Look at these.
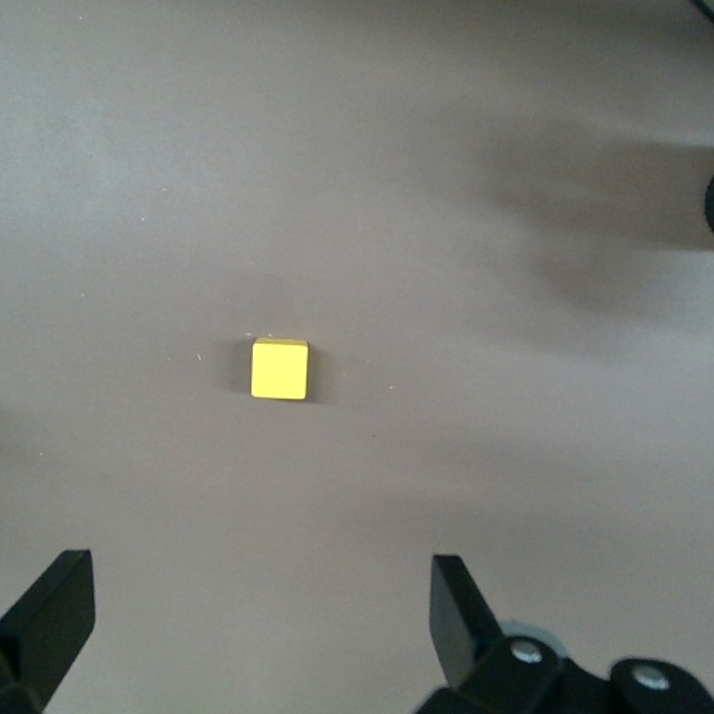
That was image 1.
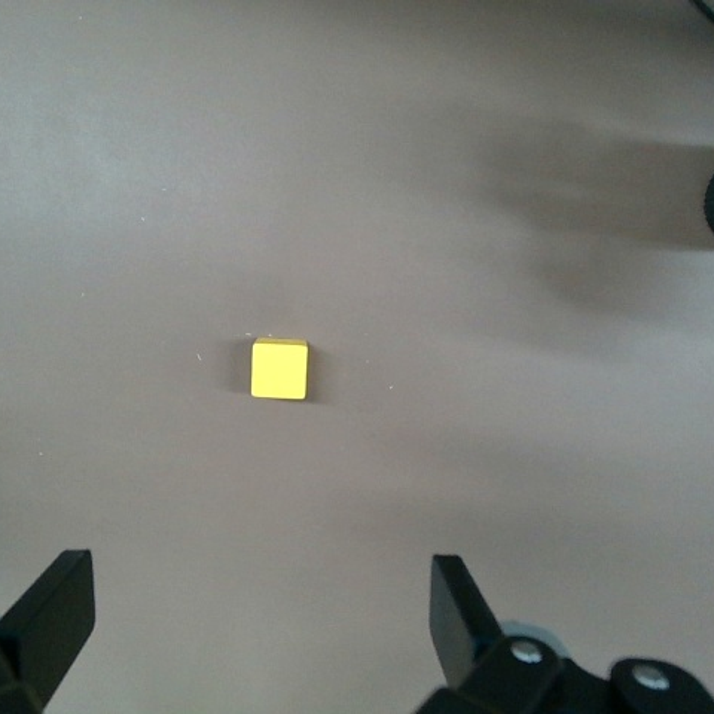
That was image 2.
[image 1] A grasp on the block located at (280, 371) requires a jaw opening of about 50 mm.
